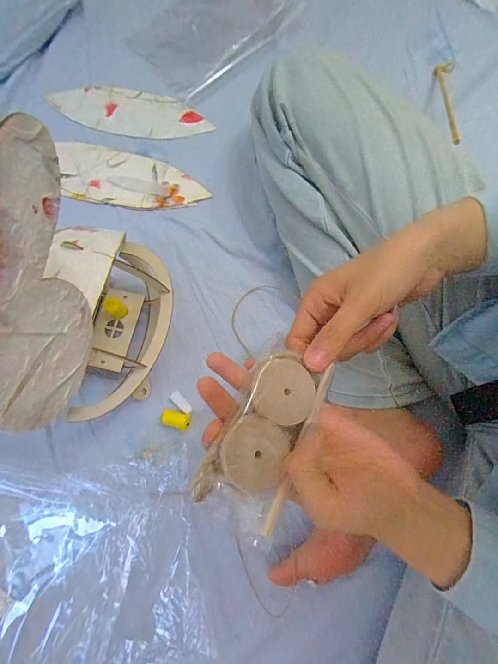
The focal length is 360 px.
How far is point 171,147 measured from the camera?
0.542 metres

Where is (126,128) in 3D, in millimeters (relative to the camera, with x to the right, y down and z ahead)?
(-192, -318, 561)

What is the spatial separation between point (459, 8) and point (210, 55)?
40.3cm

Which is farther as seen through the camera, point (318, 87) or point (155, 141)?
point (155, 141)

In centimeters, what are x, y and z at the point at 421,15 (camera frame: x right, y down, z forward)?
(27.5, -50.6, 57.3)

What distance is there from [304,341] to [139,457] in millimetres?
269

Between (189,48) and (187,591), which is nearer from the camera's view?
(187,591)

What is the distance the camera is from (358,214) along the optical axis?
1.248ft

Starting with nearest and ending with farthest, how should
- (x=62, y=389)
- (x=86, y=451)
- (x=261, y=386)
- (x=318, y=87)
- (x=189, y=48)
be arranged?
(x=261, y=386) → (x=62, y=389) → (x=318, y=87) → (x=86, y=451) → (x=189, y=48)

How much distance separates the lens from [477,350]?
1.154 ft

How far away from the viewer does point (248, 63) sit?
544 millimetres

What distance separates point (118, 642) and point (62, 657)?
0.191 ft

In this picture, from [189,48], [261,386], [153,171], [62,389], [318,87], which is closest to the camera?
[261,386]

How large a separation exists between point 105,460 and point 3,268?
1.003 feet

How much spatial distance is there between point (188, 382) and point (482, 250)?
33.0 cm

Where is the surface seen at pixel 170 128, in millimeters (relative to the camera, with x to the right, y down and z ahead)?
(-122, -317, 558)

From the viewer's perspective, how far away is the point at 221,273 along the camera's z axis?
48.6cm

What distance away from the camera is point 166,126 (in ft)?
1.830

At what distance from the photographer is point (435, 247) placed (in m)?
0.263

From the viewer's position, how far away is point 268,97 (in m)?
0.389

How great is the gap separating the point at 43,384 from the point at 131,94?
0.520 meters

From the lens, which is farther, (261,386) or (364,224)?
(364,224)

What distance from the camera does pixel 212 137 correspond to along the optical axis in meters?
0.550
